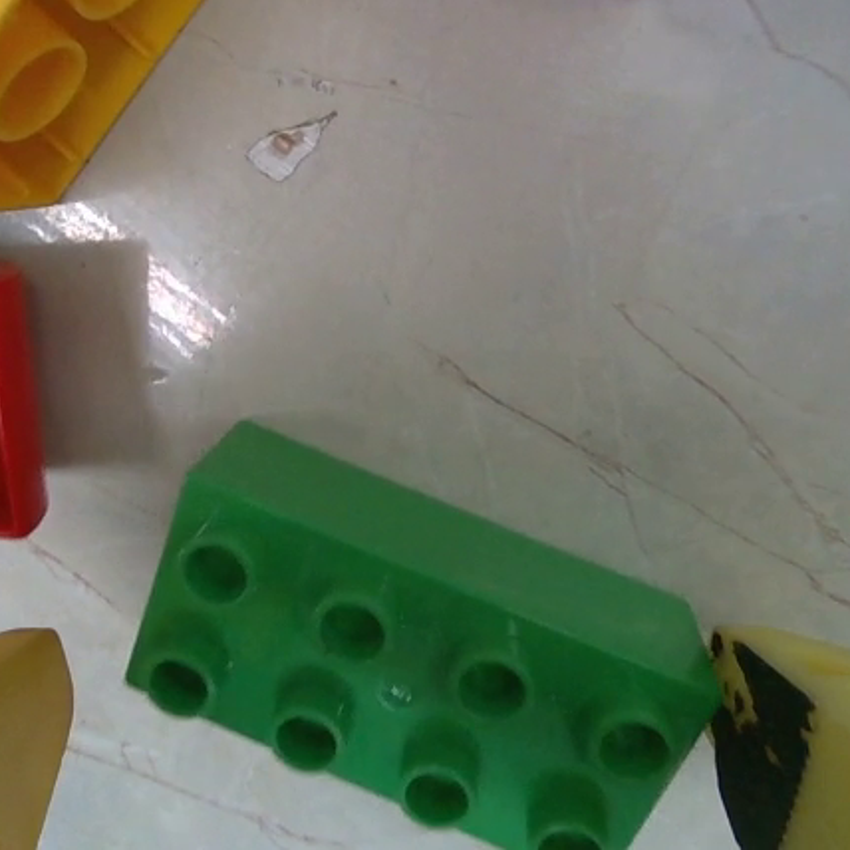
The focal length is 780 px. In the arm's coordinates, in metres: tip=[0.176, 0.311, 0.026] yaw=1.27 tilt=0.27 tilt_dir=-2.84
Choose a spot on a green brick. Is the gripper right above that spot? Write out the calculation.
Green brick: pixel (420, 662)
Spot straight below the gripper: (382, 670)
Offset right in the image ≈ 0.005 m
Offset up in the image ≈ 0.005 m
Image right, in the arm's axes = (cos(yaw), sin(yaw)) = (cos(1.27), sin(1.27)) = (0.296, 0.955)
Image up, in the arm's axes = (-sin(yaw), cos(yaw)) = (-0.955, 0.296)
Move = offset right · image right + offset up · image up = 0.005 · (0.296, 0.955) + 0.005 · (-0.955, 0.296) = (-0.003, 0.006) m
Goal = tip + move = (0.176, 0.311) + (-0.003, 0.006) = (0.173, 0.317) m
Distance to move = √((-0.003)² + 0.006²) = 0.007 m
Lined up (within 0.02 m)? 0.007 < 0.02, so yes
